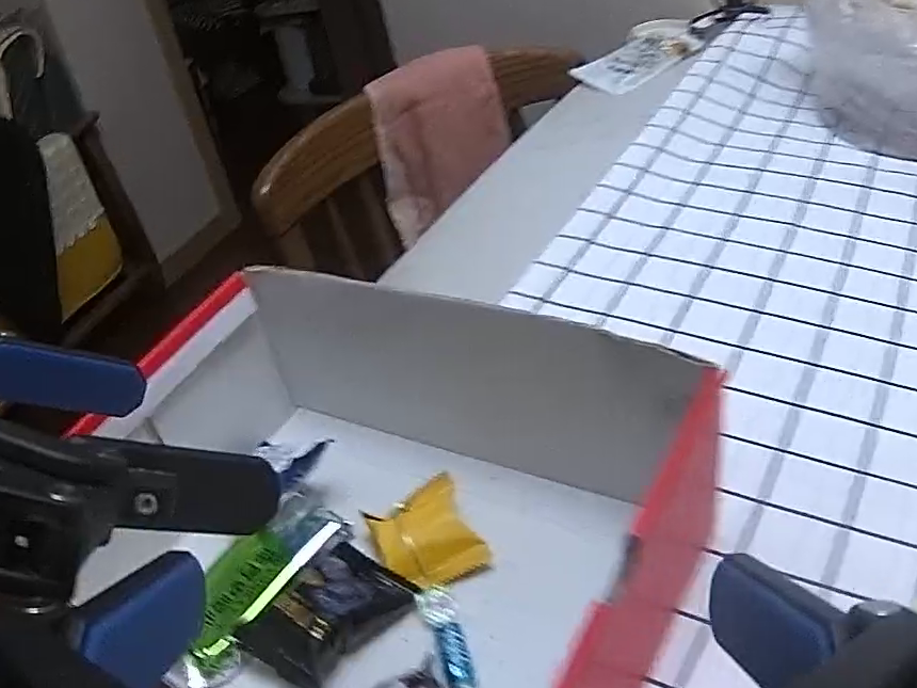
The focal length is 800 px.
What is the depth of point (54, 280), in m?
1.65
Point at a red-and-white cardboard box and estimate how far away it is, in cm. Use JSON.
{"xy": [575, 441], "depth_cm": 39.1}
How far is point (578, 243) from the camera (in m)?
0.59
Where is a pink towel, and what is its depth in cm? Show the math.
Location: (438, 113)
Endpoints: (380, 157), (509, 131)
Span in the image = sqrt((509 - 380)^2 + (157 - 131)^2) = 132 px
True span: about 15.4 cm
Depth = focal length * true span / span in the image = 800 * 15.4 / 132 = 93.3 cm
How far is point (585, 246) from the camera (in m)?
0.58
